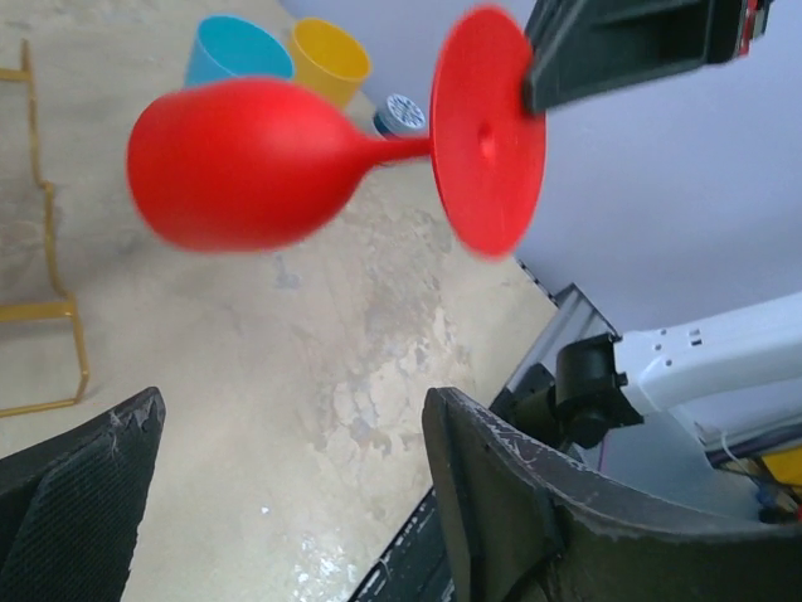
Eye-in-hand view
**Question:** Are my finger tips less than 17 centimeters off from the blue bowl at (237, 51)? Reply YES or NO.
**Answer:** NO.

